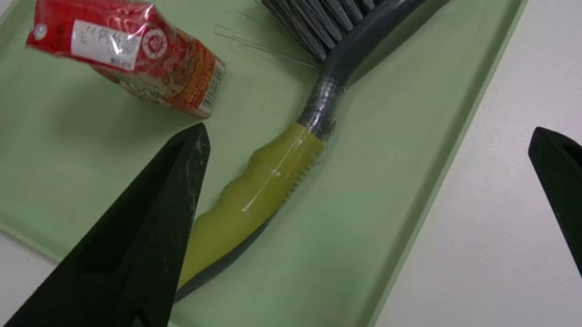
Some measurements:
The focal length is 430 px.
Input: Give me the depth of pixel x=484, y=90. Measure in meters. No need to be exact.
Output: That's 0.24 meters.
Input: Would you say pixel x=352, y=1 or pixel x=245, y=137 is farther from the camera?
Output: I'd go with pixel x=245, y=137.
Input: Looking at this photo, is pixel x=397, y=111 farther from the camera than pixel x=162, y=199? Write 1 for yes and 0 for no.
Output: 1
